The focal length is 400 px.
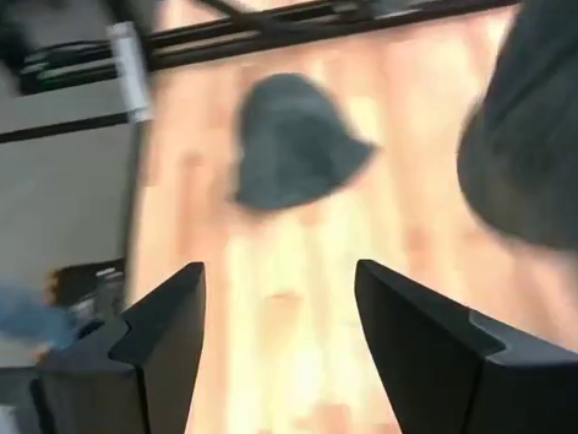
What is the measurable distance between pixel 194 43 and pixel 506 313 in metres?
0.63

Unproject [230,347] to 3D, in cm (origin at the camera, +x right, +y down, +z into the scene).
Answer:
(-7.2, 16.0, 48.5)

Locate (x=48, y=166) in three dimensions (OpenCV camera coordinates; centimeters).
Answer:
(-113.2, -24.0, 176.8)

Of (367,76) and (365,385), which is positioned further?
(367,76)

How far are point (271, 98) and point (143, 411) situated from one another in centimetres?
55.6

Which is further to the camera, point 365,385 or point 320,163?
point 320,163

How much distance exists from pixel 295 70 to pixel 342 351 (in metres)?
0.44

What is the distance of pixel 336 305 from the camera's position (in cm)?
49.0

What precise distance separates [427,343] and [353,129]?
0.54 metres

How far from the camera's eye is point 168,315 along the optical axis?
0.07m

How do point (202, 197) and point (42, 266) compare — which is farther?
point (42, 266)

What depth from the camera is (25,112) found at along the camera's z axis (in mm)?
1943

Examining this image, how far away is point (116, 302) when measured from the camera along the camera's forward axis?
492mm

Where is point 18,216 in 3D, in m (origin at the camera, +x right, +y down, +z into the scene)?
(-1.210, -0.003, 1.669)

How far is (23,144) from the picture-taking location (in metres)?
1.85

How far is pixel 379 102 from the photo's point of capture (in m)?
0.61

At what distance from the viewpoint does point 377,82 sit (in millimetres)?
623

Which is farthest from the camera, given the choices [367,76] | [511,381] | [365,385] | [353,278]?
[367,76]

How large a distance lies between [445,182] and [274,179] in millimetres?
221

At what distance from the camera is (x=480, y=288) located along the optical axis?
1.572 feet

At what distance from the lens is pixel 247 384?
0.47 m

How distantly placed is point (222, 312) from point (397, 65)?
1.483 ft

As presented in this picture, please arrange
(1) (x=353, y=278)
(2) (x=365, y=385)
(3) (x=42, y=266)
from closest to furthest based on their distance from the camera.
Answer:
(2) (x=365, y=385), (1) (x=353, y=278), (3) (x=42, y=266)
